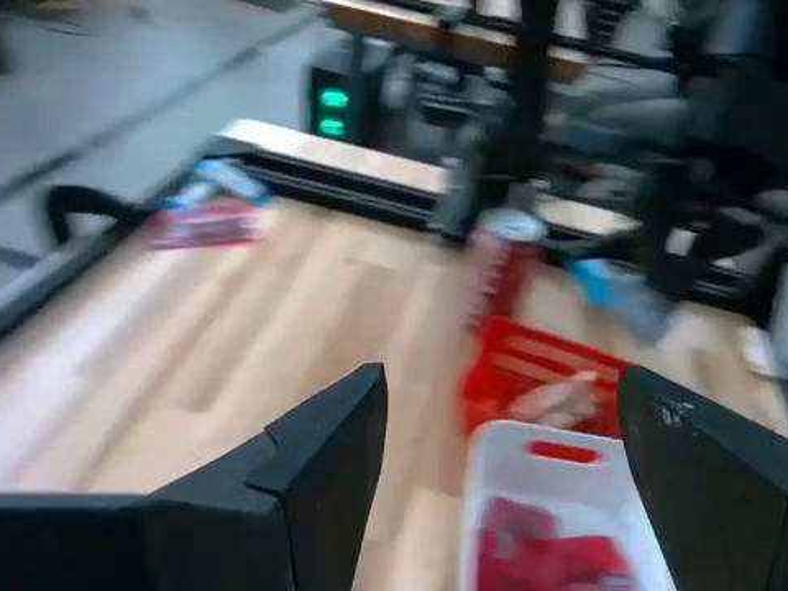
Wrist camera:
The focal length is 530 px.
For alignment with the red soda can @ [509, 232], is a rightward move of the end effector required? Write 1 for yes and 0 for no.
1
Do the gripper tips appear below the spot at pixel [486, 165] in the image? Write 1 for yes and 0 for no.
1.
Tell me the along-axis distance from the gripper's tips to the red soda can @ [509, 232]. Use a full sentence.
Depth-wise, along the approach, the red soda can @ [509, 232] lies in front of the fingers by 38.2 centimeters.
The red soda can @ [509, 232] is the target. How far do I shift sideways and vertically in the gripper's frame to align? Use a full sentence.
The in-plane displacement from the gripper axis to the red soda can @ [509, 232] amounts to 3.4 centimeters to the right and 5.2 centimeters down.
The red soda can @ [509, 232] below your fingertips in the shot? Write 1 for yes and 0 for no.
0.
